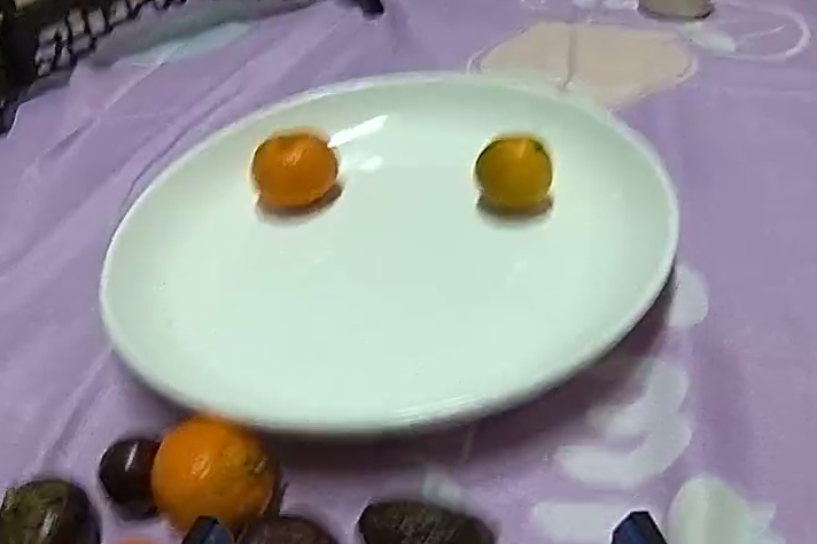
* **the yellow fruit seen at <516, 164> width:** 3.5cm
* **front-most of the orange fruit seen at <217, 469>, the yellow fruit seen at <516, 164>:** the orange fruit
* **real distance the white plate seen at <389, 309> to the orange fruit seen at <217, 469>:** 11.1cm
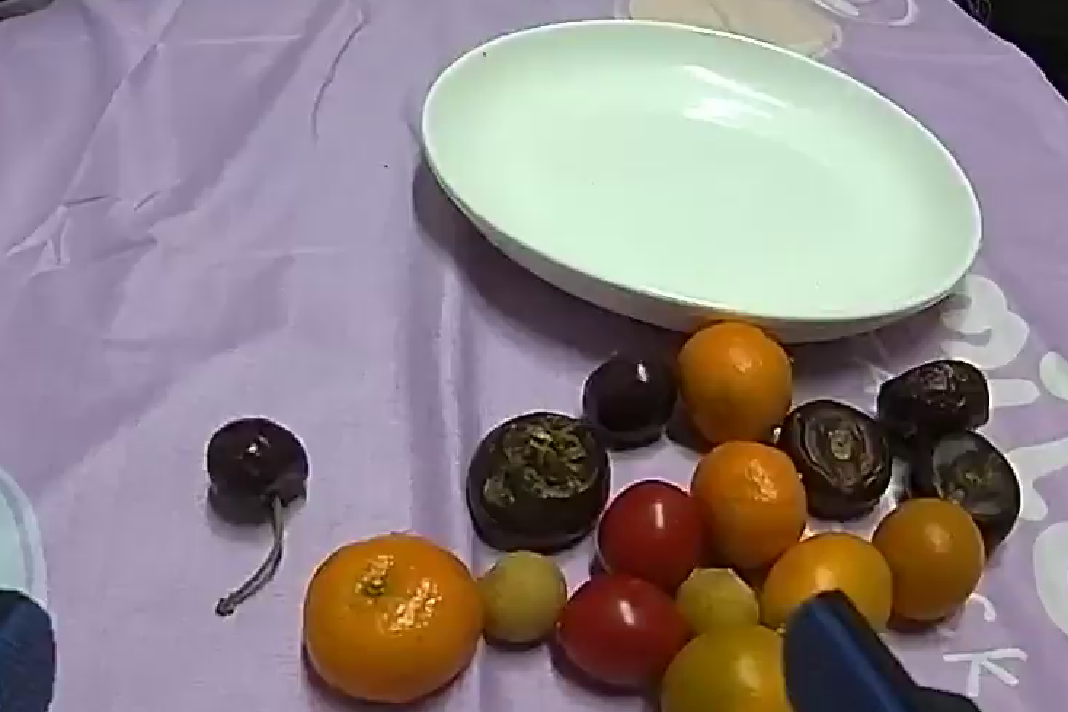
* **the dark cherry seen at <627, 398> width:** 2.9cm
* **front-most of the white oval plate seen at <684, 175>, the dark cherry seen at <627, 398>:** the dark cherry
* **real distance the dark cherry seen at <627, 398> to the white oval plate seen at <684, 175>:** 16.9cm
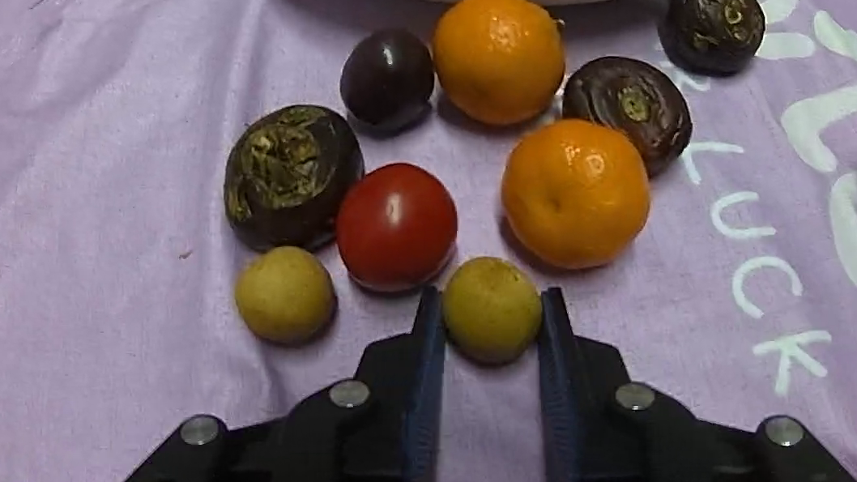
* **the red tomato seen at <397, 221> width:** 2.9cm
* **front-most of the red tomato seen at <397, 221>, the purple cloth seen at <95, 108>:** the red tomato
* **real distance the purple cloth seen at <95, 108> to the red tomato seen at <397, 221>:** 15.0cm
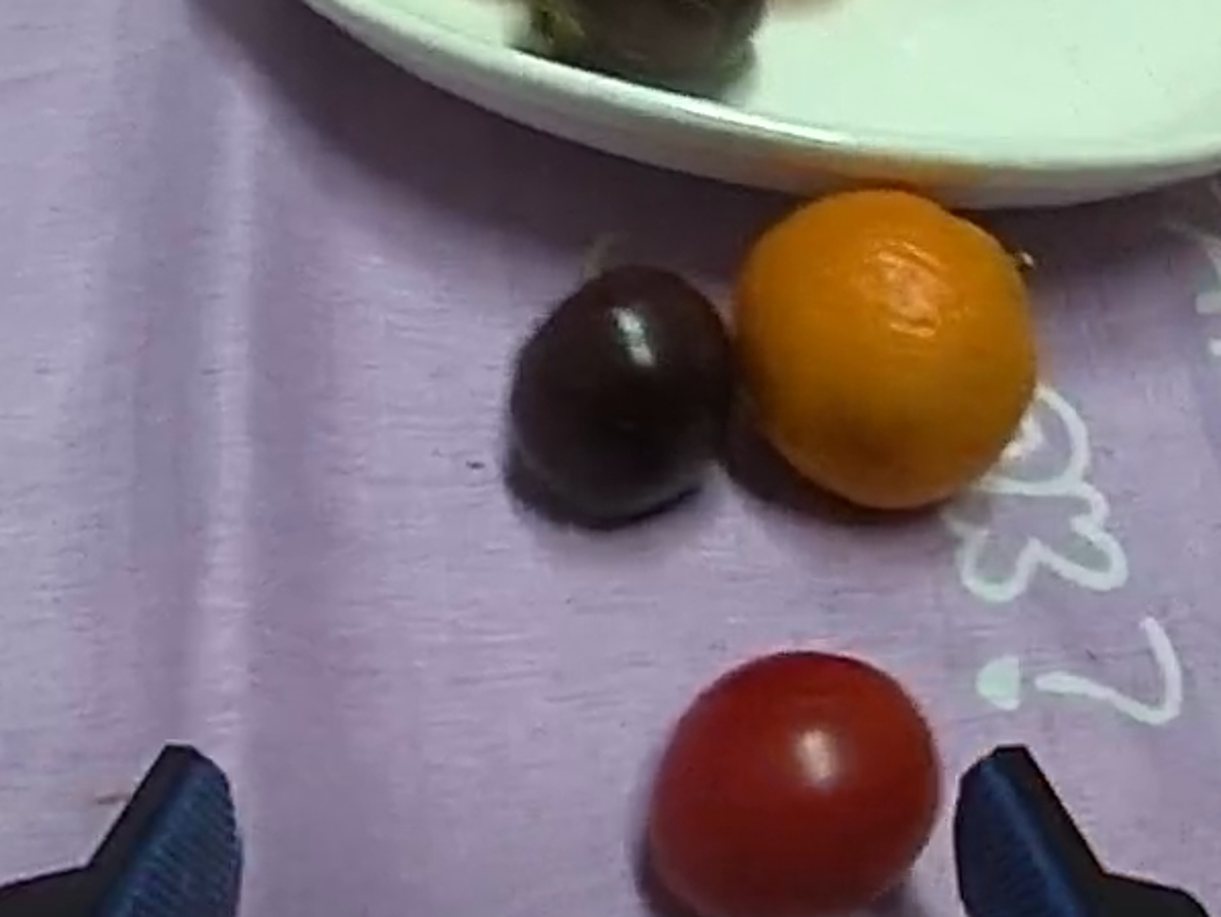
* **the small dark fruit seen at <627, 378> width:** 2.7cm
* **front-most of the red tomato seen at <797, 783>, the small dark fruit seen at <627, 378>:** the red tomato
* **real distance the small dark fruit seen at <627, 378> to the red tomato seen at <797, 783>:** 5.3cm
